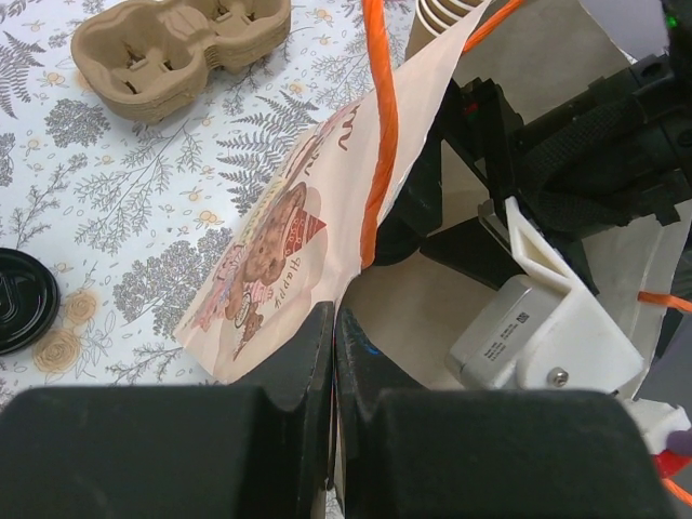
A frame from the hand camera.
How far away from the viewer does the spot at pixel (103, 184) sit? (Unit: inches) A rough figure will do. 16 in.
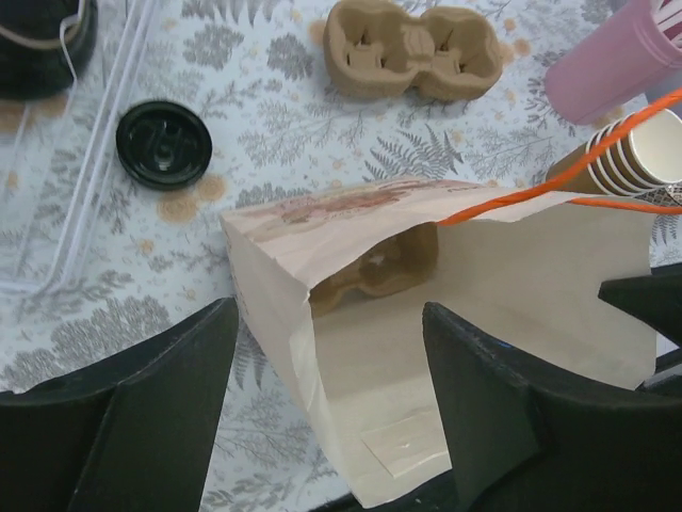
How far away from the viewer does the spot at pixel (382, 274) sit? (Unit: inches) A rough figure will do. 18 in.
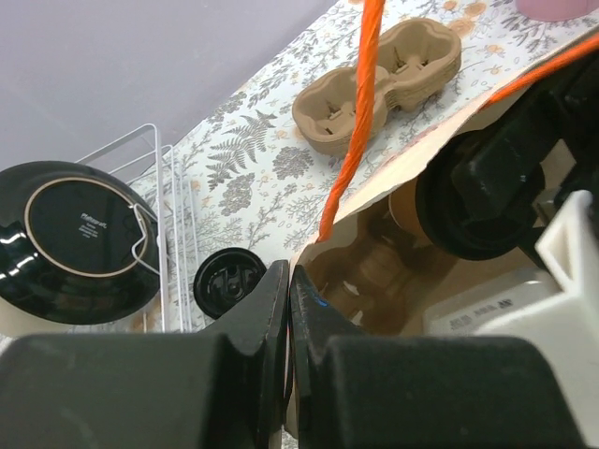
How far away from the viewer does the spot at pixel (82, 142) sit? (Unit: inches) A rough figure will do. 22 in.
